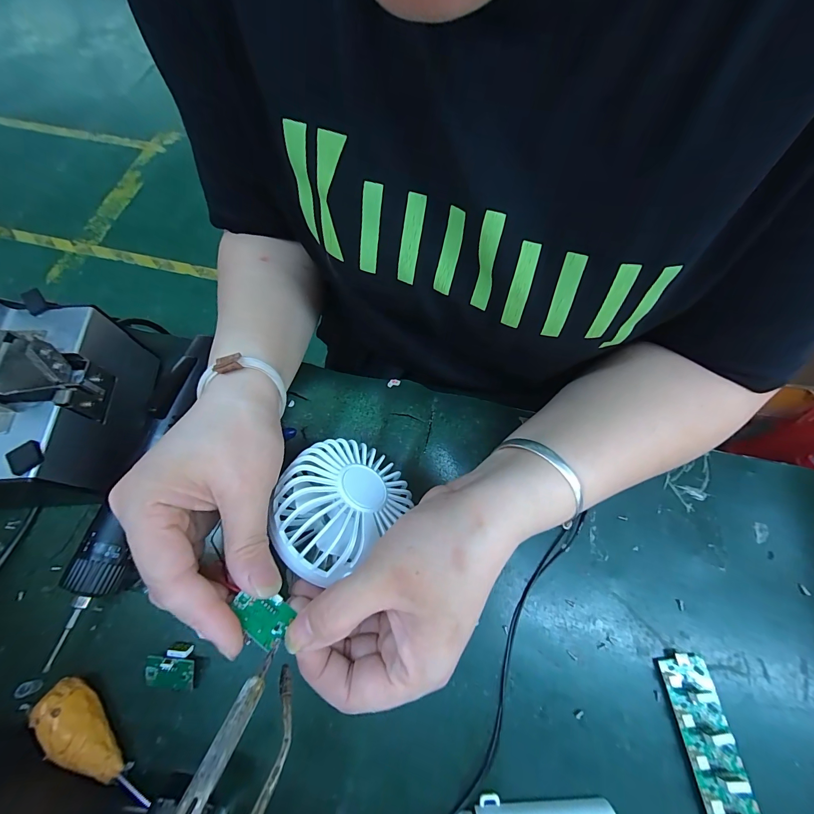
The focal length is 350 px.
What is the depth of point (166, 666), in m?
0.219
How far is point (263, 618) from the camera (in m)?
0.172
